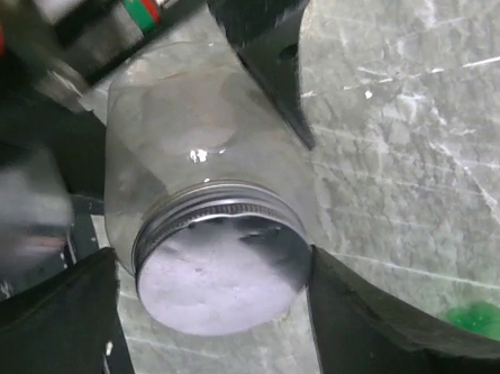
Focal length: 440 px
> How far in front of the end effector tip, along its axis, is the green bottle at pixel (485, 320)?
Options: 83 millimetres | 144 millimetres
83 millimetres
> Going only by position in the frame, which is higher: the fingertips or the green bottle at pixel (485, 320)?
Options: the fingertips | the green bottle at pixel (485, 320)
the fingertips
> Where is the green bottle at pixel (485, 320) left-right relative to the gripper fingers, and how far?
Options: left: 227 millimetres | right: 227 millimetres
right: 227 millimetres
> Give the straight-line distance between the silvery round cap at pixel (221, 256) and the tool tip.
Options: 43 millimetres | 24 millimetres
24 millimetres
